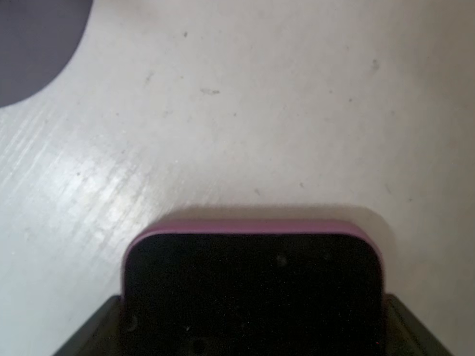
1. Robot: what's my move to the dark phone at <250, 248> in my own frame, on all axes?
right: 0.000 m, up: 0.025 m, forward: 0.001 m
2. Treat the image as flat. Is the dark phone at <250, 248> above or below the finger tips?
above
